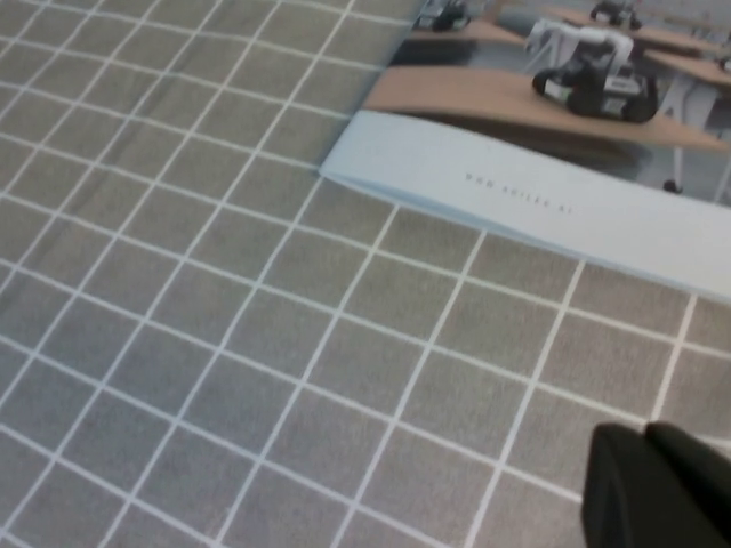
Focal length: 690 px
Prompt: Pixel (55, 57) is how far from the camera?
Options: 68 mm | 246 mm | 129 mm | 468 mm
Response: 468 mm

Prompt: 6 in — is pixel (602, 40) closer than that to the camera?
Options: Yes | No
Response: No

